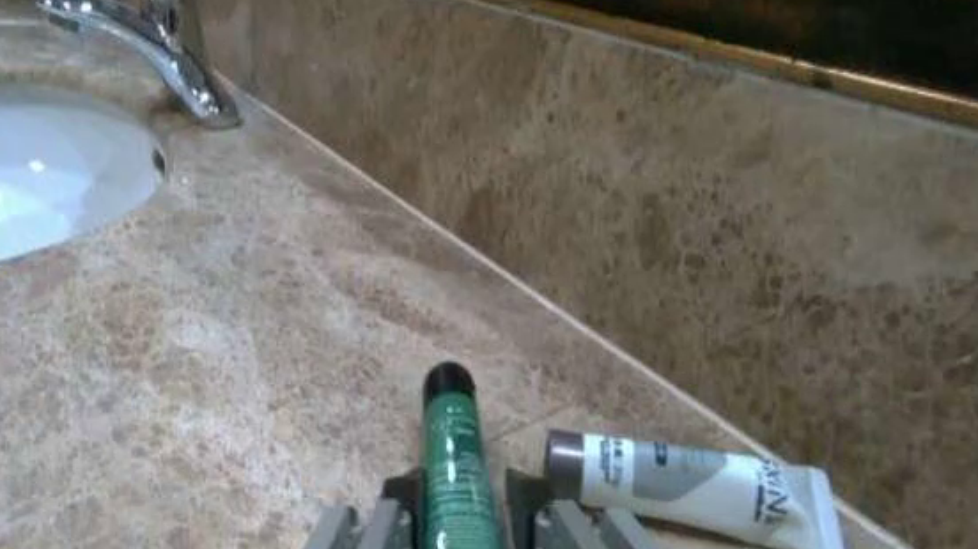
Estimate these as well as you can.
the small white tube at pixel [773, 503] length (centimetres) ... 11.1
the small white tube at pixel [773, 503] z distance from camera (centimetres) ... 21.9
